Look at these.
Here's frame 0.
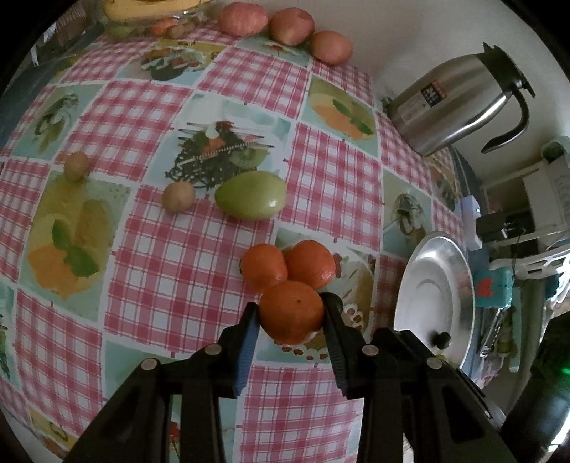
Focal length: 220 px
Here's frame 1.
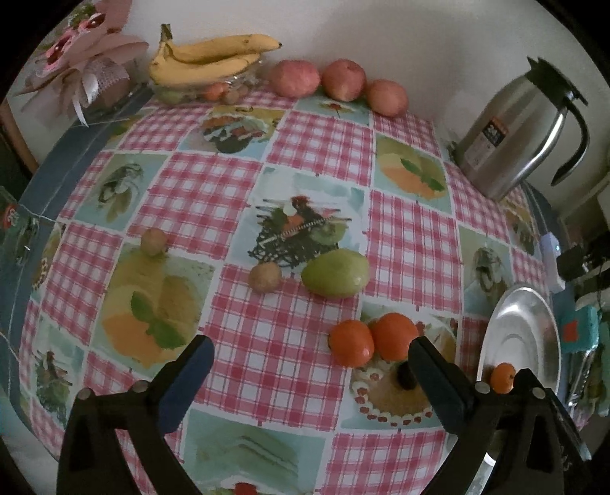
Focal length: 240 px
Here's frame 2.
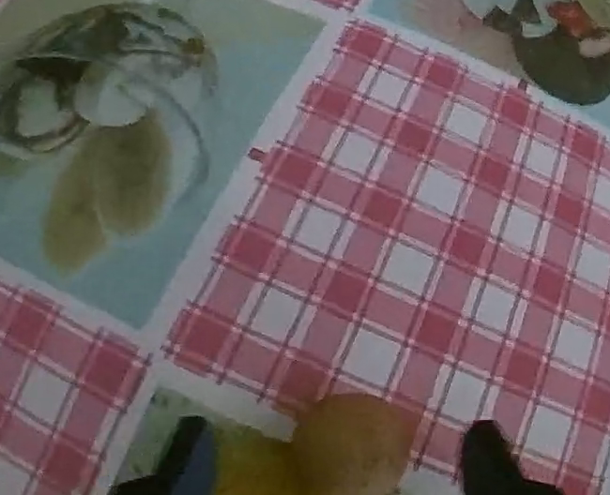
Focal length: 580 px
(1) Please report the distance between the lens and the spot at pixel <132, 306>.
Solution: It's about 13.9 cm away.
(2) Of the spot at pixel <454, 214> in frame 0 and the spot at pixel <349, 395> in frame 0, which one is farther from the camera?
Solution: The spot at pixel <454, 214> in frame 0 lies farther out.
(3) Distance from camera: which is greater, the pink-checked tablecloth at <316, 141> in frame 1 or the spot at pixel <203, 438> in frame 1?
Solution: The pink-checked tablecloth at <316, 141> in frame 1 is further away.
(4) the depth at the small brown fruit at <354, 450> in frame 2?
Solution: 11.0 cm or so.
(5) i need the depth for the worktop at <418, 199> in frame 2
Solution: 15.6 cm or so.
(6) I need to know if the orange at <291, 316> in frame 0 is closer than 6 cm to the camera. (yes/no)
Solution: no
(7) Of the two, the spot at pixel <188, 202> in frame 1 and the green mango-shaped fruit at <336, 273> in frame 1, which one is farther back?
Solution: That would be the spot at pixel <188, 202> in frame 1.
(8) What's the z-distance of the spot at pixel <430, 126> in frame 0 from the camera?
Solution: Roughly 24.9 cm.
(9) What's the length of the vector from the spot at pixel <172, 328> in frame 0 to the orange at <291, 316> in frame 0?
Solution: ~9.6 cm
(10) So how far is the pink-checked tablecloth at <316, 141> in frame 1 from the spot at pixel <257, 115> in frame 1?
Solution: roughly 9.6 cm
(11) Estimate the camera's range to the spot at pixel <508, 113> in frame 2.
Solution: Looks like 16.9 cm.
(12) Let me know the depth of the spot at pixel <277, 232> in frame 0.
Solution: The depth is 18.2 cm.
